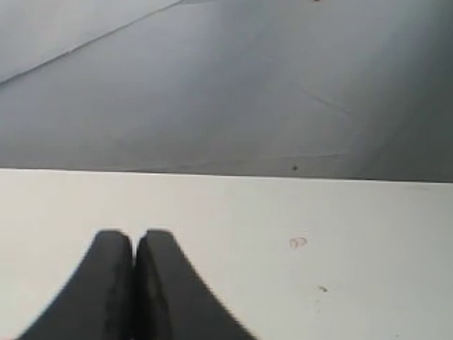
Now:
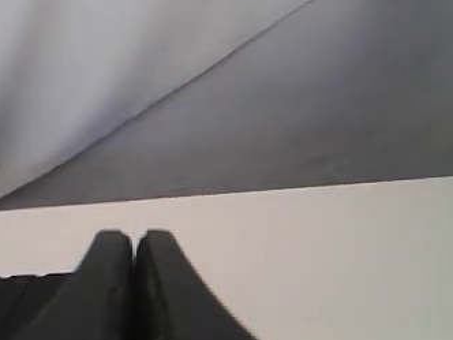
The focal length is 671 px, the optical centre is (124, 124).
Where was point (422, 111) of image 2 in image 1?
[246, 138]
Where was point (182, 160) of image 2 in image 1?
[9, 154]
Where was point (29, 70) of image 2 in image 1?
out of view
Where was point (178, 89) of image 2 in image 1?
[18, 75]
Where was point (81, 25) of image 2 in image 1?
out of view
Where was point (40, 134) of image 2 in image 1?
out of view
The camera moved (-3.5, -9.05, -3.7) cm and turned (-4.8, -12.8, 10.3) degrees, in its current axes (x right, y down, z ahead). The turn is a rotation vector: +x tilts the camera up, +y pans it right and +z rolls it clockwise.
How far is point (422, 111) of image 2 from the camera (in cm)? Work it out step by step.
In image 1: (246, 138)
Lens distortion: small
Without the rotation = (246, 138) rotated by (4.8, 12.8, -10.3) degrees = (406, 43)
Disparity in y = 43 - 111 = -68 px
Pixels from centre = 43 - 124 = -81 px
Depth = (focal length × move down - pixels from centre × move ahead) / disparity = (671 × (-9.05) - (-81) × (-3.7)) / (-68) = (-6072.55 - 299.7) / (-68) = -6372.25 / (-68) = 93.7 cm
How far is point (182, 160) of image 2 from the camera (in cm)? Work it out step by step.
In image 1: (9, 154)
Lens distortion: small
Without the rotation = (9, 154) rotated by (4.8, 12.8, -10.3) degrees = (161, 104)
Disparity in y = 104 - 160 = -56 px
Pixels from centre = 104 - 124 = -20 px
Depth = (focal length × move down - pixels from centre × move ahead) / disparity = (671 × (-9.05) - (-20) × (-3.7)) / (-56) = (-6072.55 - 74) / (-56) = -6146.55 / (-56) = 109.8 cm
